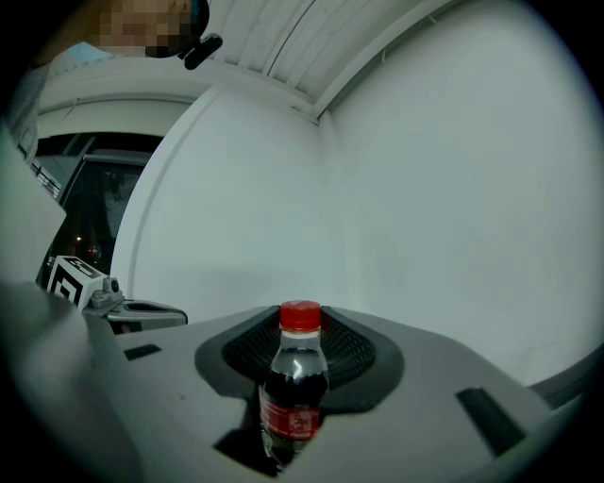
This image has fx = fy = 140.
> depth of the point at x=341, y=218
Approx. 31.0 inches.
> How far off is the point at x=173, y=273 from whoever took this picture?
Approx. 16.6 inches.
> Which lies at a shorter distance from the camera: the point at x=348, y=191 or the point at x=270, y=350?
The point at x=270, y=350.
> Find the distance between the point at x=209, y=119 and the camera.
Approx. 25.2 inches.
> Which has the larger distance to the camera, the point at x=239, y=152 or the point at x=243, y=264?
The point at x=239, y=152.
